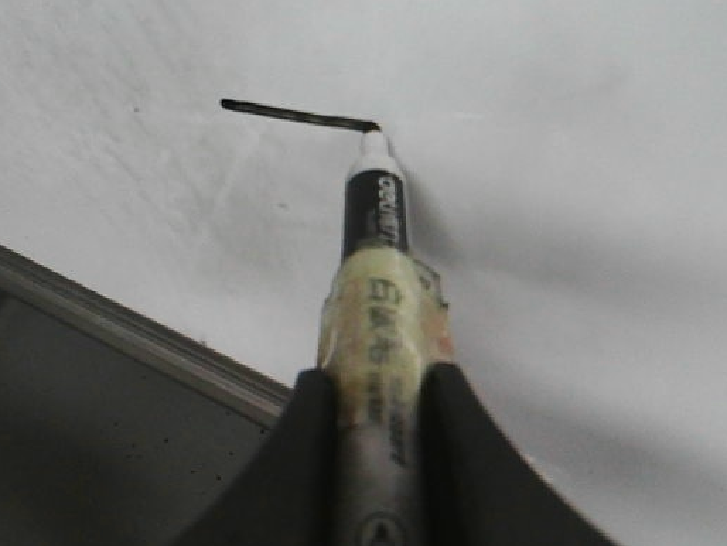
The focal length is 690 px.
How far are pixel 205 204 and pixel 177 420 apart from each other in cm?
100.4

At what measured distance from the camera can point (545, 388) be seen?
0.643 feet

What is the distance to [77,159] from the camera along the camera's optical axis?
0.239m

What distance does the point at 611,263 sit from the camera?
170 millimetres

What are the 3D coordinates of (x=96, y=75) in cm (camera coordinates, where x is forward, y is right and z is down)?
(21.8, -8.4, -6.2)

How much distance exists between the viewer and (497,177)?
0.173m

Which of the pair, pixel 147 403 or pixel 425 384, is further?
pixel 147 403

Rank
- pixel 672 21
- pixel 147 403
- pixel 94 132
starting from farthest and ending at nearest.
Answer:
1. pixel 147 403
2. pixel 94 132
3. pixel 672 21

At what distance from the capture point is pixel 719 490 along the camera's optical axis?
0.612 ft

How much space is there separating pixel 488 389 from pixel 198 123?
118mm

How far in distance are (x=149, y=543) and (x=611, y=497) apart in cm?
103.4

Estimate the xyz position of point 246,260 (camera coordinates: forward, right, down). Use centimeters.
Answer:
(22.5, -3.8, -0.4)

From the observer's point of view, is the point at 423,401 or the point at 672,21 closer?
the point at 423,401

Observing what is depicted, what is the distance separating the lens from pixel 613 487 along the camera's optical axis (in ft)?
0.662

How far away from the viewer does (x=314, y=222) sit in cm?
20.5

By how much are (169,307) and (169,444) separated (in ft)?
3.155

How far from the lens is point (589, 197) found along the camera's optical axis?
0.164m

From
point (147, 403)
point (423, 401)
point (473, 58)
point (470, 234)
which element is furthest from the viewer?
point (147, 403)

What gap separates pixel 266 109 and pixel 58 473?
113.4 cm

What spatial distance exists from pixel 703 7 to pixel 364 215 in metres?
0.080

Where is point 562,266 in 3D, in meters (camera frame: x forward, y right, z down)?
(0.176, 0.051, -0.002)

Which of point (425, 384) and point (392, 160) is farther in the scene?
point (392, 160)

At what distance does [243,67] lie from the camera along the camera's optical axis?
0.191 m
